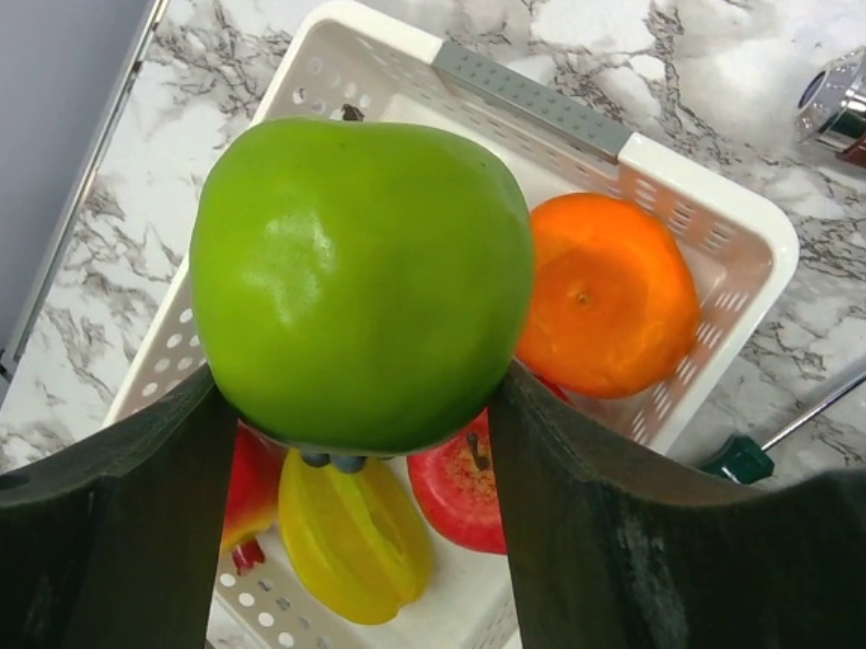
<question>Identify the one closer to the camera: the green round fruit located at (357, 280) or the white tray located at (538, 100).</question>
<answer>The green round fruit is the nearer one.</answer>
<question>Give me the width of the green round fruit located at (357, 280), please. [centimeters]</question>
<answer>Approximately 6.4 centimeters.</answer>
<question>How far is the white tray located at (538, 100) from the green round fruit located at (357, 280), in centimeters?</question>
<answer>Just about 14.5 centimeters.</answer>
